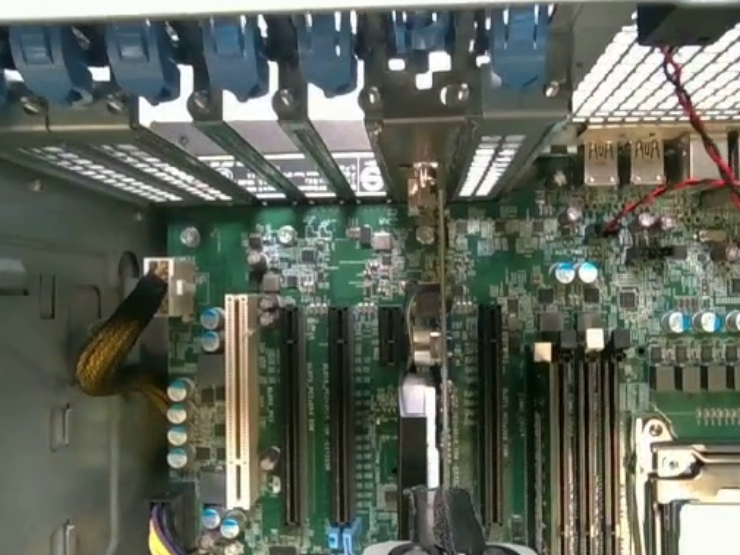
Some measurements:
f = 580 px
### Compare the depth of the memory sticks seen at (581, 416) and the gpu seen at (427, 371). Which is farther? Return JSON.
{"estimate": "memory sticks"}

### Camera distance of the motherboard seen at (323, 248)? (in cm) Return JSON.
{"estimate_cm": 24.7}

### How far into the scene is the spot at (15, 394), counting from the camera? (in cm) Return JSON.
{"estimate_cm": 16.9}

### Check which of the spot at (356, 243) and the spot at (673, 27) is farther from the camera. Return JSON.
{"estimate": "spot at (356, 243)"}

